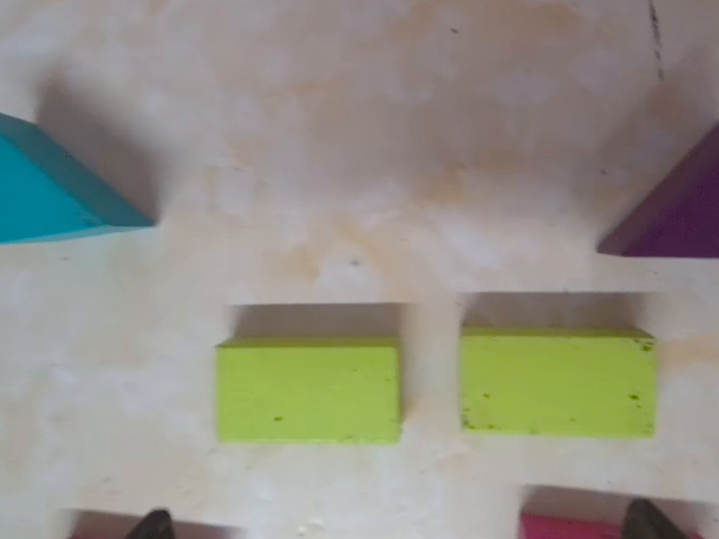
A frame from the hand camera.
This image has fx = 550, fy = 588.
Question: Someone facing the camera is told to glance toward the teal wedge. With 12 o'clock straight ahead, should they glance nearer 3 o'clock or 9 o'clock?
Answer: 3 o'clock

Question: If one arm comes in from the left edge of the photo and another from the right, which arm is nearer to the teal wedge, left or right?
Answer: left

Question: Scanning the picture left to right like English text, which would you reach first, the inner lime block @ column 309, row 390 or the outer lime block @ column 557, row 383?
Answer: the inner lime block

Question: Does a band rising from the image's bottom edge touch the outer lime block @ column 557, row 383 before it touches the teal wedge?
Answer: yes

Question: To put a marker next to the outer lime block @ column 557, row 383 on the side nearest the inner lime block @ column 309, row 390, should it go on the left or right of the outer lime block @ column 557, row 383 in the photo?
Answer: left

